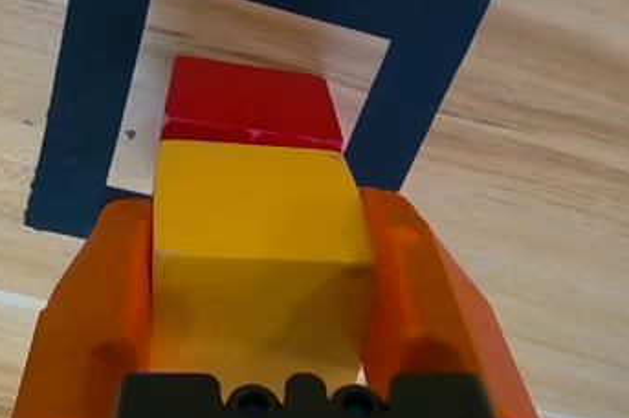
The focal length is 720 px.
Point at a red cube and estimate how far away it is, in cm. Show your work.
Location: (252, 105)
Endpoints: (168, 98), (334, 110)
Apparent span = √((334 - 168)² + (110 - 98)²) = 166 px
Real span ≈ 3.9 cm
Distance = focal length · real span / apparent span = 720 · 3.9 / 166 = 16.9 cm
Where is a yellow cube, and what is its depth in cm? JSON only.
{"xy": [259, 253], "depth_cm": 12.2}
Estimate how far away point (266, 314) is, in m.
0.127
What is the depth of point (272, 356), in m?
0.132
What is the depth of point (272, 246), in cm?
12.3
